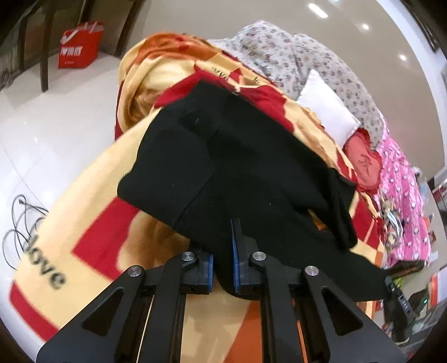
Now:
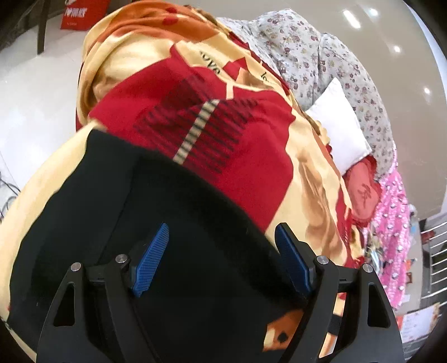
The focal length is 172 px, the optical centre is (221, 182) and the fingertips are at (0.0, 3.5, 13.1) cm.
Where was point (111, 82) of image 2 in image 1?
[152, 93]
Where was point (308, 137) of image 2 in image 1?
[299, 112]
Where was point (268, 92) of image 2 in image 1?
[264, 87]
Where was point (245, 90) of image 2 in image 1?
[248, 88]
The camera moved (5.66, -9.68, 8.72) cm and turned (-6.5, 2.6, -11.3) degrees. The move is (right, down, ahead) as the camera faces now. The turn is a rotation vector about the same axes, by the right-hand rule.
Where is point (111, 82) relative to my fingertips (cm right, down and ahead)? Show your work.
In image 1: (152, 93)
Lens distortion: too large to triangulate
Estimated depth: about 19.6 cm
Right of the camera: about -17.4 cm
Down from the camera: about -15.7 cm
Offset = (right, down, depth) - fingertips = (-17.4, -15.7, 19.6) - (0.0, 3.5, 13.1) = (-17.4, -19.2, 6.5) cm
Between the fingers? no
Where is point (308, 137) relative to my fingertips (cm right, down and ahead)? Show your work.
In image 1: (299, 112)
Lens distortion: too large to triangulate
Estimated depth: about 28.9 cm
Right of the camera: about 16.4 cm
Down from the camera: about -8.6 cm
Offset = (right, down, depth) - fingertips = (16.4, -8.6, 28.9) - (0.0, 3.5, 13.1) = (16.4, -12.1, 15.8) cm
Between the fingers? no
